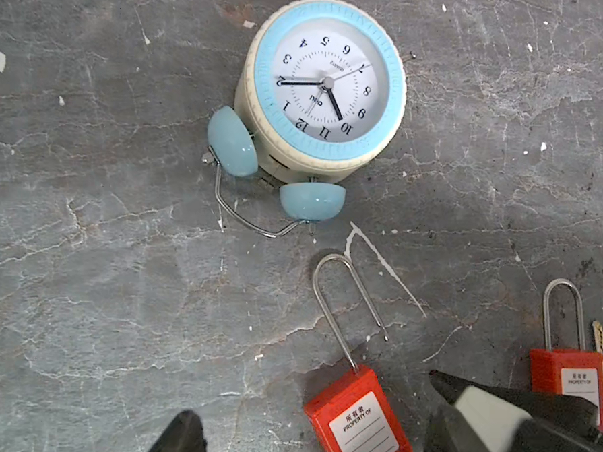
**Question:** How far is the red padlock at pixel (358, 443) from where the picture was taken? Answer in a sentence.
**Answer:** The distance between the camera and the red padlock at pixel (358, 443) comes out to 237mm.

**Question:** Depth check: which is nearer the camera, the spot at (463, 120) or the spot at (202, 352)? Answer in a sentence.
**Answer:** Comparing the spot at (463, 120) and the spot at (202, 352), the smaller distance from the camera belongs to the spot at (202, 352).

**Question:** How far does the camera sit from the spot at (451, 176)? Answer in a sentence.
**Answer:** The depth of the spot at (451, 176) is 287mm.

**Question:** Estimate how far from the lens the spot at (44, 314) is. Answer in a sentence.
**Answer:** The z-distance from the camera to the spot at (44, 314) is 223mm.

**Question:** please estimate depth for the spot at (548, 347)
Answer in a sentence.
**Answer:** The depth of the spot at (548, 347) is 292mm.

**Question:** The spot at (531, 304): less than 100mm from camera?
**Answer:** no

